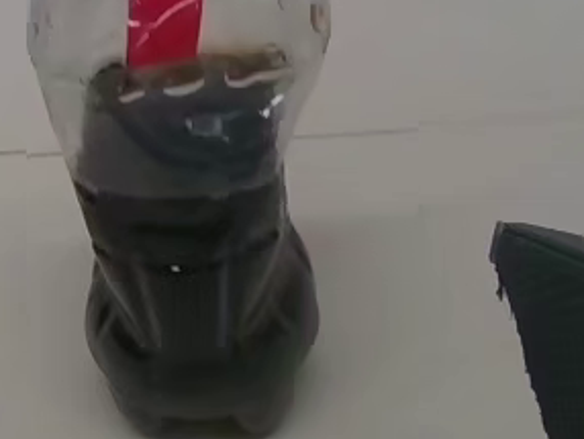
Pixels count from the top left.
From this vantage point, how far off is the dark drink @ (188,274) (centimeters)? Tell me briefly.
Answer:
From where the picture was taken, the dark drink @ (188,274) is about 16.3 cm away.
